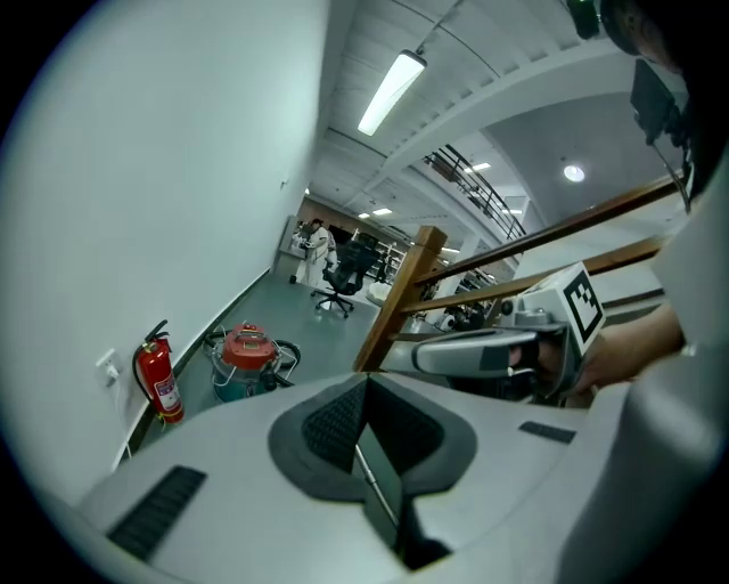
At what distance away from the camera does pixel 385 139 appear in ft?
6.670

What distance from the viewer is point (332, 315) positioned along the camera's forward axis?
7.571 feet

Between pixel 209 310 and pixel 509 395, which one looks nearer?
pixel 509 395

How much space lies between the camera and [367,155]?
245.1cm

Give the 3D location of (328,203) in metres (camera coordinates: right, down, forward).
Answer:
(-1.135, -2.887, 5.246)

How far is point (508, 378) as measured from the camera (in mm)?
110

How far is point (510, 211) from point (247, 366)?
6317 mm

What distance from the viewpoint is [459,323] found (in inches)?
145.38

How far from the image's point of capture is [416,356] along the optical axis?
5.19 inches

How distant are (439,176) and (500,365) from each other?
3624 mm

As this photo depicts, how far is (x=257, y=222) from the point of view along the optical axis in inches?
54.76

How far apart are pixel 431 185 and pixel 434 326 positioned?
3.039m

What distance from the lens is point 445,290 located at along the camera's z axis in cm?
369.6

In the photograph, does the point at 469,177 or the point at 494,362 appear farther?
the point at 469,177

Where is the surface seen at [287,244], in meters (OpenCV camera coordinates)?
(-1.268, -0.784, 2.704)

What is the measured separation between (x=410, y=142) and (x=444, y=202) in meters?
1.575

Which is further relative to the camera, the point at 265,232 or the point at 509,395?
the point at 265,232
